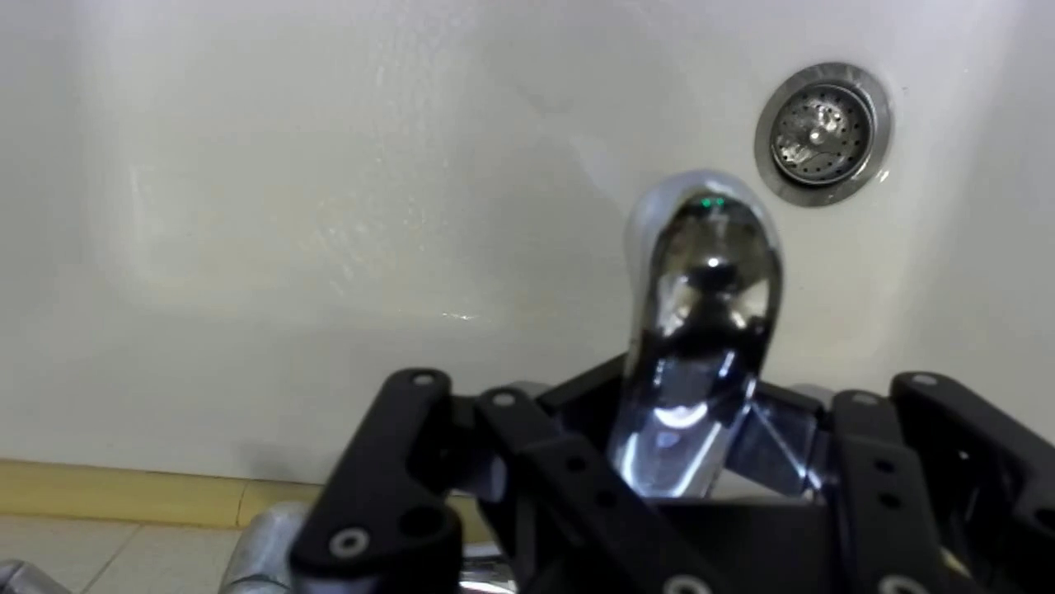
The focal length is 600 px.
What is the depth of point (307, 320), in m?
0.483
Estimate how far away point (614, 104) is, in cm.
46.5
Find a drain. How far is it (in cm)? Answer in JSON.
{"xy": [822, 134], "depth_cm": 48.4}
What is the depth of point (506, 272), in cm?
49.7
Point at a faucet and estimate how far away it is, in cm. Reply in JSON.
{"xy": [701, 244], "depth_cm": 12.7}
